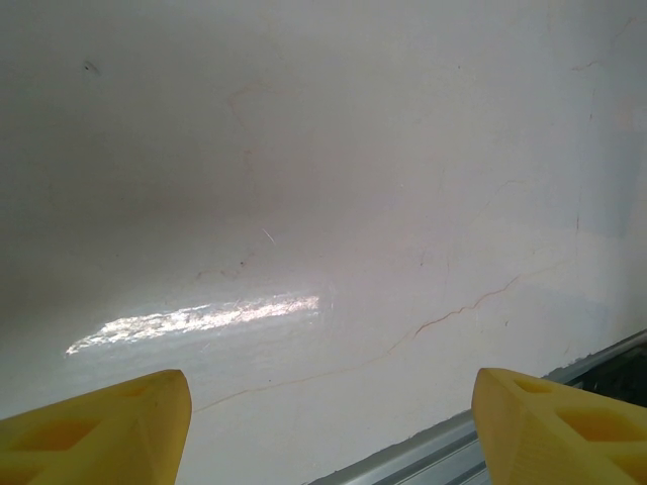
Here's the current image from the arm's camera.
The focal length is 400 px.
pixel (539, 308) z distance from camera ... 11.0 in.
farther from lens, pixel (321, 261) or pixel (220, 128) ... Pixel (321, 261).
depth of pixel (449, 374) ... 9.0 in.
closer one (pixel (104, 261), pixel (445, 211)) ... Pixel (104, 261).
d(pixel (449, 374), pixel (321, 261)) ... 4.8 in.
depth at pixel (476, 260) ... 8.8 in.
